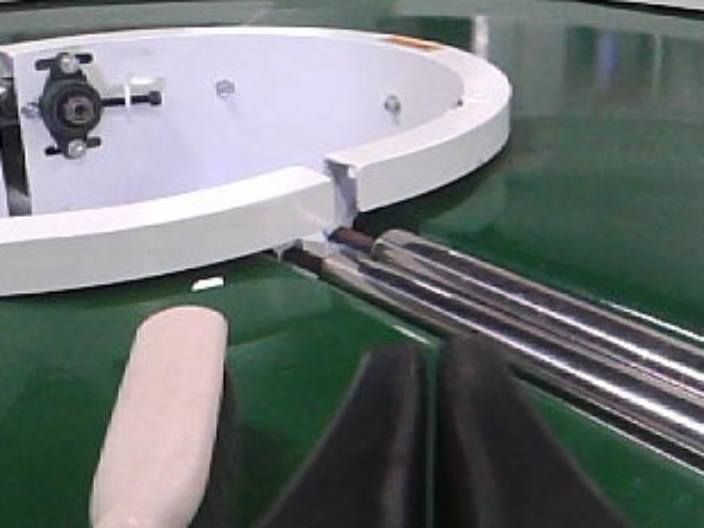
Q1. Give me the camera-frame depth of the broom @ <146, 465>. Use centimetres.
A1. 37.9 centimeters

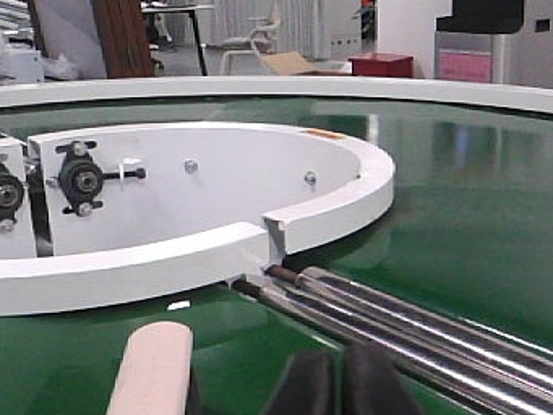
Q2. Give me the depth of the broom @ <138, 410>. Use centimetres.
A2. 39.2 centimeters

